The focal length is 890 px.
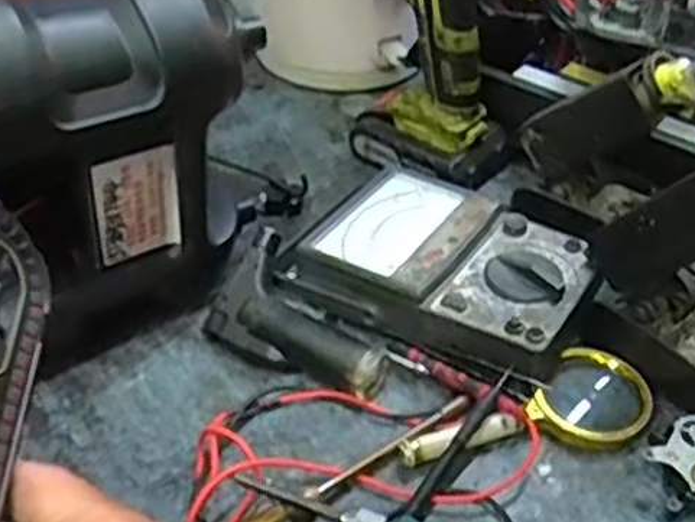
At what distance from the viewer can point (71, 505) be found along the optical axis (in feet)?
0.982

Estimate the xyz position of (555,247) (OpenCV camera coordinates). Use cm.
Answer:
(13.2, -0.8, 55.3)

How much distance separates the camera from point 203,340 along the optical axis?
549 mm

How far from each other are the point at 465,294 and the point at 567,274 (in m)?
0.065

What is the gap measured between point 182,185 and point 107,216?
0.042 metres

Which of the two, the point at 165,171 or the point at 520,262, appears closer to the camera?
the point at 165,171

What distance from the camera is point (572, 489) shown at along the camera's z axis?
1.524 feet

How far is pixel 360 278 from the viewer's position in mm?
532

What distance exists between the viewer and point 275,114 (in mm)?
747

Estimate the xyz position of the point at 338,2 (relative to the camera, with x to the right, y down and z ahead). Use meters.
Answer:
(-0.006, -0.208, 0.726)

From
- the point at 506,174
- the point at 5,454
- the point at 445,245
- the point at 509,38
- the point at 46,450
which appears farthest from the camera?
the point at 509,38

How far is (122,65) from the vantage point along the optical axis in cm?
43.4

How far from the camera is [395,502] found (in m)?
0.460

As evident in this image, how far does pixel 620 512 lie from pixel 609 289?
5.74 inches

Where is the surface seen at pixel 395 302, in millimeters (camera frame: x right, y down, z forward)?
(28, 25, 523)

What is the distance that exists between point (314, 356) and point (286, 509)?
100mm

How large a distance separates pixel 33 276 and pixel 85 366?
18.6 cm

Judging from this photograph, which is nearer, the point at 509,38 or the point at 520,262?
the point at 520,262

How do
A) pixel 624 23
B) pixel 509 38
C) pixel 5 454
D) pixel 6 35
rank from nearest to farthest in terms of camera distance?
pixel 5 454 < pixel 6 35 < pixel 624 23 < pixel 509 38

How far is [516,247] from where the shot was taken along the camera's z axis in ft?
1.802

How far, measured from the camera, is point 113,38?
1.412 feet

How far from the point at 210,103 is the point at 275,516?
20.8cm

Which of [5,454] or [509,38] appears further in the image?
[509,38]
